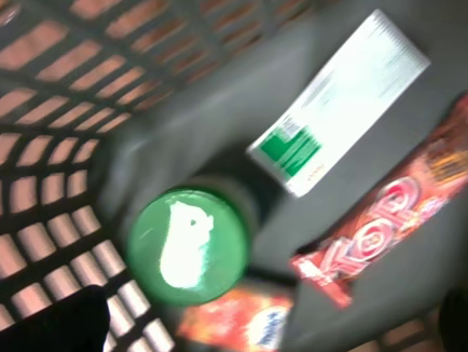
In the gripper's forward direction, the gap from the tips to the green cap @ column 188, row 246 measures 79 mm.
Centering the tool tip on the green cap @ column 188, row 246 calls for a sideways translation of 43 mm to the left.
